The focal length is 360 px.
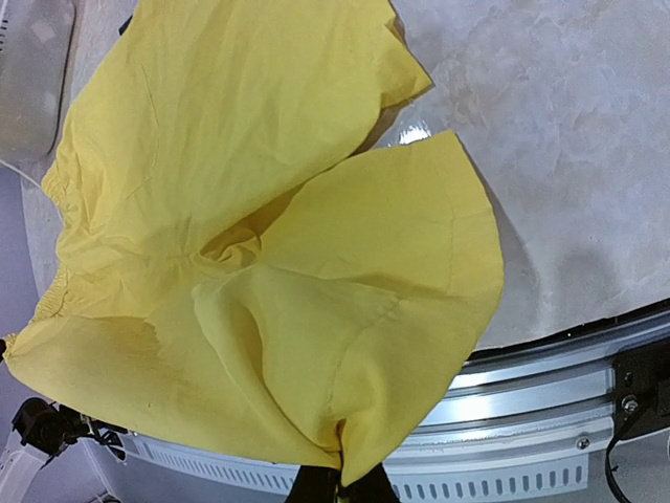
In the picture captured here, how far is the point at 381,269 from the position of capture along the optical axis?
0.222 metres

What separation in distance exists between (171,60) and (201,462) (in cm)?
45.8

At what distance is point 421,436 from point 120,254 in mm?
341

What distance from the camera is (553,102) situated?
183 millimetres

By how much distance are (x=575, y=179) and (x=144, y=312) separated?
38.2 centimetres

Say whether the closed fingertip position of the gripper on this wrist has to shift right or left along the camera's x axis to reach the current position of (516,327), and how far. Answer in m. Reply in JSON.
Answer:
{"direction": "right", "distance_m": 0.117}

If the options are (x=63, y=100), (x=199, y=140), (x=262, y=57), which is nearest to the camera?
(x=262, y=57)

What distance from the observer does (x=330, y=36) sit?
23.5 centimetres

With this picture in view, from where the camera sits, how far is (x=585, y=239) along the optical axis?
18.5 centimetres

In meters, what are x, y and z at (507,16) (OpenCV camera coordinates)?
(0.114, -0.156, 0.184)

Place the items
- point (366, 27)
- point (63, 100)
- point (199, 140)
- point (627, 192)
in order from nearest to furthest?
point (627, 192) < point (366, 27) < point (199, 140) < point (63, 100)

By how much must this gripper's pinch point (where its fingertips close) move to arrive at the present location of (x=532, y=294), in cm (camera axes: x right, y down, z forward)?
(12.4, -2.4, 11.1)

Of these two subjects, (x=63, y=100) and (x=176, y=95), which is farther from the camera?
(x=63, y=100)

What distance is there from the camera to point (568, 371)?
19.6cm

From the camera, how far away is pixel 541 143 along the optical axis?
19.0cm

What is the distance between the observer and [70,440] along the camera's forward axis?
15.41 inches

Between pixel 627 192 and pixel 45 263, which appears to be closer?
pixel 627 192

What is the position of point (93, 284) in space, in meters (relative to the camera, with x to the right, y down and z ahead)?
(-0.287, 0.040, 0.354)

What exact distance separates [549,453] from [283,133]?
31.1cm

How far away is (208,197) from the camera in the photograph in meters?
0.280

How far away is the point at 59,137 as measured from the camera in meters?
0.440

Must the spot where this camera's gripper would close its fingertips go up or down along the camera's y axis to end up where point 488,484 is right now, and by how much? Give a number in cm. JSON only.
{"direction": "down", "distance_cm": 13.4}

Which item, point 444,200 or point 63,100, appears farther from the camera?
point 63,100

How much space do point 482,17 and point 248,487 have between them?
49.3cm

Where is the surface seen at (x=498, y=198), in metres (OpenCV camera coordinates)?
(0.101, -0.032, 0.207)

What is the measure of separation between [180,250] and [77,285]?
0.632 feet

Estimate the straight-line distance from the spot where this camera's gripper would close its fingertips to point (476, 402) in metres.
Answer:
0.175
